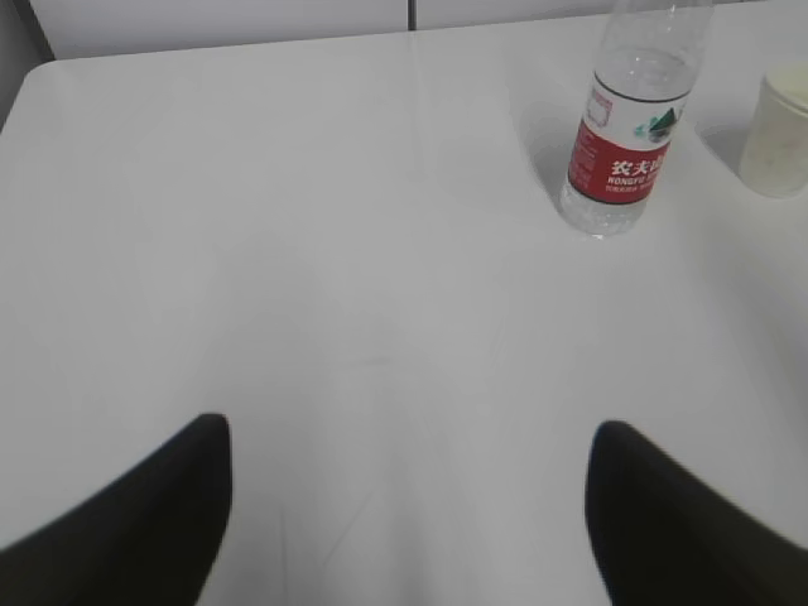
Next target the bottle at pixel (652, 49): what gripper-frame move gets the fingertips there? 12.7 centimetres to the right, 7.4 centimetres up, 25.8 centimetres forward
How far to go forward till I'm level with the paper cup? approximately 35.3 centimetres
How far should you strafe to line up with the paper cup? 26.0 centimetres to the right
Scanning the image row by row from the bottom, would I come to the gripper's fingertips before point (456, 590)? no
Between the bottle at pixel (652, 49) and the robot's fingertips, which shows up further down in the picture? the robot's fingertips
